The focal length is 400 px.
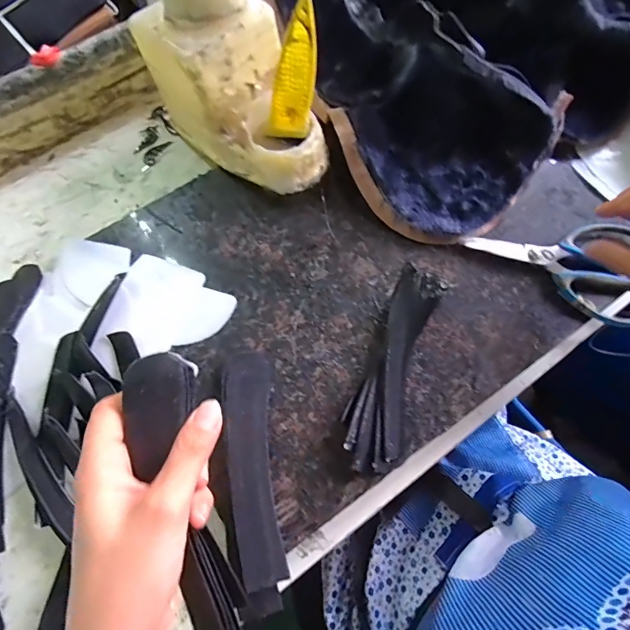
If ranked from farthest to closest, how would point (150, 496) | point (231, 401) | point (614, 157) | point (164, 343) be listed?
point (614, 157) > point (164, 343) > point (231, 401) > point (150, 496)

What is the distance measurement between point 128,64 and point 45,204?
187mm

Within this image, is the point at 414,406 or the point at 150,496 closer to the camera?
the point at 150,496

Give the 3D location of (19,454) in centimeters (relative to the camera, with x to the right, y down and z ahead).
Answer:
(-25.7, 12.1, 34.9)

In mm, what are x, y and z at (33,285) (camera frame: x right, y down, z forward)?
(-281, -30, 401)

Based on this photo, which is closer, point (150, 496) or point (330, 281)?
point (150, 496)

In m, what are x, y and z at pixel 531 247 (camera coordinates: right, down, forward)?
(0.208, -0.064, 0.384)

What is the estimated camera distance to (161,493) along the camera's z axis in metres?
0.20

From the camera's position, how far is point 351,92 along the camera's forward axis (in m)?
0.41

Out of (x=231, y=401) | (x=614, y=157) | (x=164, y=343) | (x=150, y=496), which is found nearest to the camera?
(x=150, y=496)

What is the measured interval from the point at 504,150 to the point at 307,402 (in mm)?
307

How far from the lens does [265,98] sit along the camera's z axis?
1.278ft

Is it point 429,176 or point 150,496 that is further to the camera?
point 429,176

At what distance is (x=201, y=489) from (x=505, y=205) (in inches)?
14.57

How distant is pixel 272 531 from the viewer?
0.32 meters

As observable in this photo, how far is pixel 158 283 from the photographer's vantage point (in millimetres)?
393

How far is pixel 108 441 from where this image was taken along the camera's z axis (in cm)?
22.2

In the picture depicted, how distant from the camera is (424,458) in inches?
14.64

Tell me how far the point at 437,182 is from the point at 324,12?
10.21 inches

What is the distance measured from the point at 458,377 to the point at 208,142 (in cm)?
34.4

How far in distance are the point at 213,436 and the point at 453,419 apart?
21.8 cm

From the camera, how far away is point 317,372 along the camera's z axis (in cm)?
36.8

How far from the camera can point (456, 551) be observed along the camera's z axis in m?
0.37
